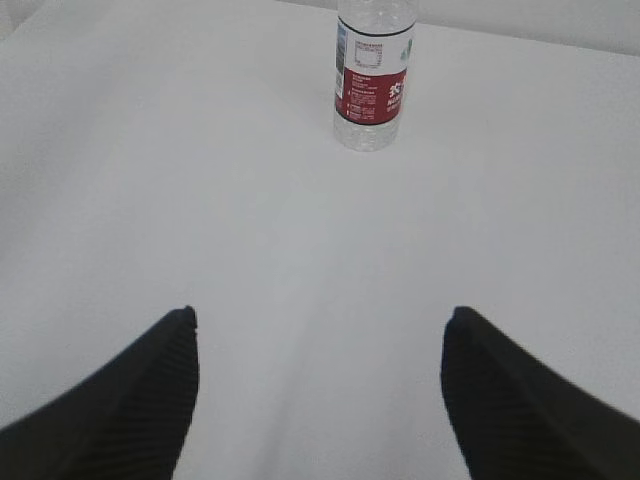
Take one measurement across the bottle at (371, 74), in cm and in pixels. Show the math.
Physical size ≈ 6.0 cm
Edges: (336, 73), (406, 76)
Apparent size = √((406 − 336)² + (76 − 73)²) = 70 px
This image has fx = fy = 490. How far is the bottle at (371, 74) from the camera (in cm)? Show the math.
Distance from the camera = focal length × physical size / apparent size = 490 × 6.0 / 70 = 42.0 cm
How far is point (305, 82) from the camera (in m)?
0.54
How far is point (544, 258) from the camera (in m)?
0.40
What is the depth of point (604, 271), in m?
0.39
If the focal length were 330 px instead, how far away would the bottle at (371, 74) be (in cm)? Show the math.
Distance from the camera = focal length × physical size / apparent size = 330 × 6.0 / 70 = 28.3 cm
